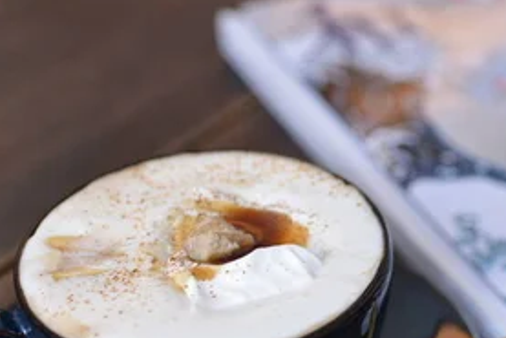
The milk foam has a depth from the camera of 38.1 cm.
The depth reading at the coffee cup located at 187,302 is 37.9 cm.
